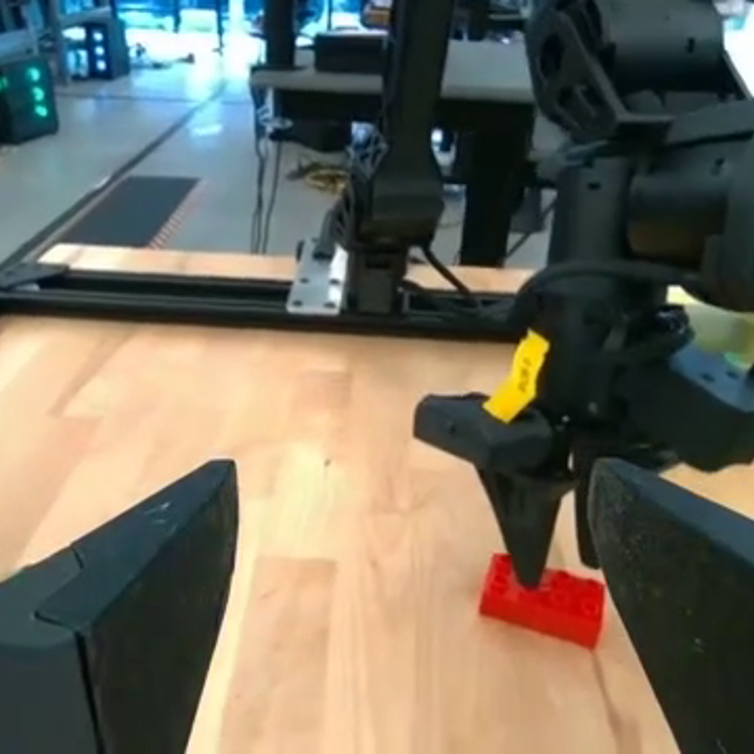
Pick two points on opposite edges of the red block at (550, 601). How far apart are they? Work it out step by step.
Real size ≈ 6.1 cm
Edges: (487, 581), (601, 617)
Size in the image = √((601 - 487)² + (617 - 581)²) = 120 px
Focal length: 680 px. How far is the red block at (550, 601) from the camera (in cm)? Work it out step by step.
Depth = focal length · real size / size in the image = 680 · 6.1 / 120 = 34.6 cm
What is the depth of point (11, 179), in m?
3.755
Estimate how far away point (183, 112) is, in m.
5.073
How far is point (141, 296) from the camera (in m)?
0.663
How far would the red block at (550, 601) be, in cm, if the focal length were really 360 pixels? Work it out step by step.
Depth = focal length · real size / size in the image = 360 · 6.1 / 120 = 18.3 cm
